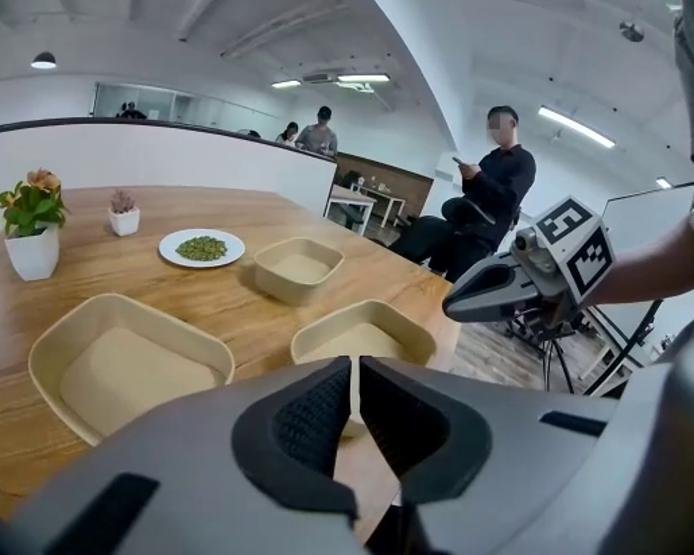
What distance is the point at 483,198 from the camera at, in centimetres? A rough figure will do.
about 101 cm

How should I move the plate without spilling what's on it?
Keep it level and move slowly

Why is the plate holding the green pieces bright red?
The plate isn't red; it's white.

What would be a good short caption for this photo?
Gripper over a table with empty trays

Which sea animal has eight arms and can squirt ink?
An octopus

